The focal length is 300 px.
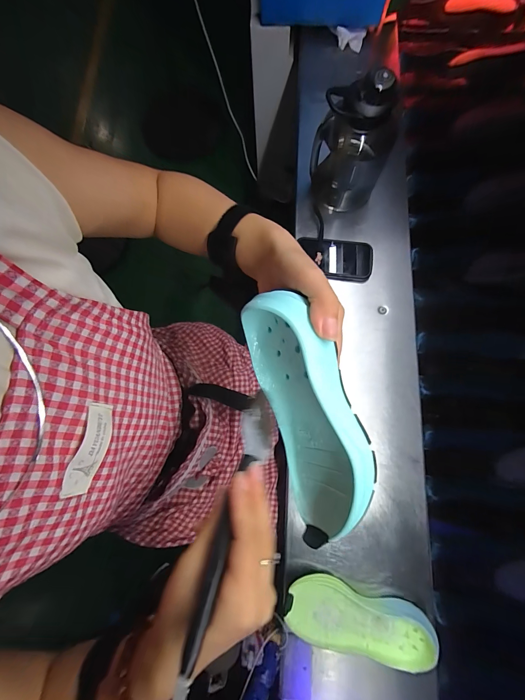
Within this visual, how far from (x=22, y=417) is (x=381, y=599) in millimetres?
568

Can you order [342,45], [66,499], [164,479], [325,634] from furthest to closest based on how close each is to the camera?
[342,45], [325,634], [164,479], [66,499]

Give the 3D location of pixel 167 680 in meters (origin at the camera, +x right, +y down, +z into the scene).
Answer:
(-0.059, 0.205, 0.188)

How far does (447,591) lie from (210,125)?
2.12m

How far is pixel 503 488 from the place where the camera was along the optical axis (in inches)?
21.66

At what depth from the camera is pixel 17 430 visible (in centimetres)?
18.0

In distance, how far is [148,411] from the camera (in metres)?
0.29

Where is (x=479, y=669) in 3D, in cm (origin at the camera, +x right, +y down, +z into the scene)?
(36.8, 54.1, 51.3)

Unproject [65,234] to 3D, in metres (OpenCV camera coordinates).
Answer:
(-0.136, -0.080, 0.210)

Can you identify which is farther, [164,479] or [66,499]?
[164,479]

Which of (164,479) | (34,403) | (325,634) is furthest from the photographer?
(325,634)

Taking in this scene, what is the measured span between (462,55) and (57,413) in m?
1.10

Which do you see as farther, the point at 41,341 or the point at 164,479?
the point at 164,479

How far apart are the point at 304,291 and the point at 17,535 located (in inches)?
9.38

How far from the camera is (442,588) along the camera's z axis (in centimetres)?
54.3

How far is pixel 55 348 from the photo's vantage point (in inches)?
7.92

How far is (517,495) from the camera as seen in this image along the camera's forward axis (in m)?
0.54

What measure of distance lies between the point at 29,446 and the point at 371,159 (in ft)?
2.08

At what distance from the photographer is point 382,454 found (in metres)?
0.53

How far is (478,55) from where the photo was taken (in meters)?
0.73

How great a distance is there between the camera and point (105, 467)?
241 mm

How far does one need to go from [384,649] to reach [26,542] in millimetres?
531

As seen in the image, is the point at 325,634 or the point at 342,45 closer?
the point at 325,634
